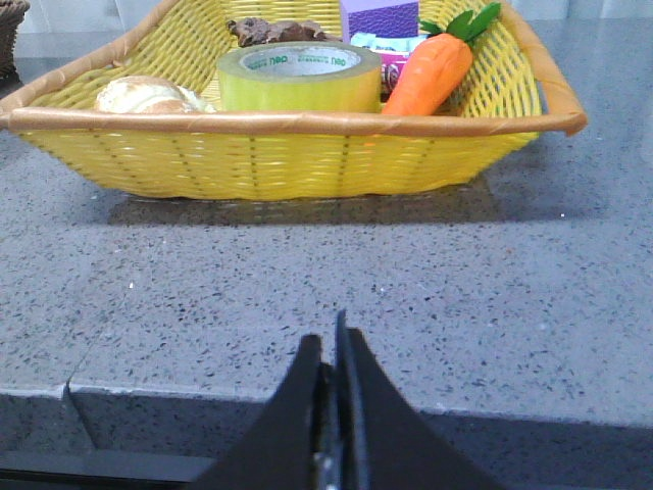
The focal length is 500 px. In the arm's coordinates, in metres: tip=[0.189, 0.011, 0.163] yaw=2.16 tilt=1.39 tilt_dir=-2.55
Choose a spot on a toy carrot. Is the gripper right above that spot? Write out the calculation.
Toy carrot: pixel (428, 75)
Going straight down, the gripper lands: below the picture
Offset right in the picture: about 0.064 m
Offset up in the picture: about 0.242 m
Picture right, in the arm's axes = (cos(yaw), sin(yaw)) = (cos(2.16), sin(2.16)) = (-0.556, 0.831)
Picture up, in the arm's axes = (-sin(yaw), cos(yaw)) = (-0.831, -0.556)
Move = offset right * picture right + offset up * picture up = 0.064 * (-0.556, 0.831) + 0.242 * (-0.831, -0.556) = (-0.237, -0.081) m
Goal = tip + move = (0.189, 0.011) + (-0.237, -0.081) = (-0.048, -0.070) m
Length of the move = sqrt((-0.237)^2 + (-0.081)^2) = 0.250 m
Lined up (within 0.02 m)? 0.250 >= 0.02, so no
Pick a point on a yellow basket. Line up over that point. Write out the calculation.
Yellow basket: pixel (296, 163)
Going straight down, the gripper lands: below the picture
Offset right in the picture: about -0.017 m
Offset up in the picture: about 0.155 m
Picture right, in the arm's axes = (cos(yaw), sin(yaw)) = (cos(2.16), sin(2.16)) = (-0.556, 0.831)
Picture up, in the arm's axes = (-sin(yaw), cos(yaw)) = (-0.831, -0.556)
Move = offset right * picture right + offset up * picture up = -0.017 * (-0.556, 0.831) + 0.155 * (-0.831, -0.556) = (-0.119, -0.100) m
Goal = tip + move = (0.189, 0.011) + (-0.119, -0.100) = (0.070, -0.089) m
Length of the move = sqrt((-0.119)^2 + (-0.100)^2) = 0.155 m
Lined up before the move (within 0.02 m)? 0.155 >= 0.02, so no
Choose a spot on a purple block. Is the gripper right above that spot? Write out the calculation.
Purple block: pixel (379, 18)
Going straight down, the gripper lands: below the picture
Offset right in the picture: about 0.045 m
Offset up in the picture: about 0.367 m
Picture right, in the arm's axes = (cos(yaw), sin(yaw)) = (cos(2.16), sin(2.16)) = (-0.556, 0.831)
Picture up, in the arm's axes = (-sin(yaw), cos(yaw)) = (-0.831, -0.556)
Move = offset right * picture right + offset up * picture up = 0.045 * (-0.556, 0.831) + 0.367 * (-0.831, -0.556) = (-0.330, -0.167) m
Goal = tip + move = (0.189, 0.011) + (-0.330, -0.167) = (-0.141, -0.156) m
Length of the move = sqrt((-0.330)^2 + (-0.167)^2) = 0.370 m
Lined up (within 0.02 m)? 0.370 >= 0.02, so no
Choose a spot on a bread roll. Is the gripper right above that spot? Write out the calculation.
Bread roll: pixel (150, 96)
Going straight down, the gripper lands: below the picture
Offset right in the picture: about -0.099 m
Offset up in the picture: about 0.200 m
Picture right, in the arm's axes = (cos(yaw), sin(yaw)) = (cos(2.16), sin(2.16)) = (-0.556, 0.831)
Picture up, in the arm's axes = (-sin(yaw), cos(yaw)) = (-0.831, -0.556)
Move = offset right * picture right + offset up * picture up = -0.099 * (-0.556, 0.831) + 0.200 * (-0.831, -0.556) = (-0.111, -0.193) m
Goal = tip + move = (0.189, 0.011) + (-0.111, -0.193) = (0.078, -0.182) m
Length of the move = sqrt((-0.111)^2 + (-0.193)^2) = 0.223 m
Lined up (within 0.02 m)? 0.223 >= 0.02, so no
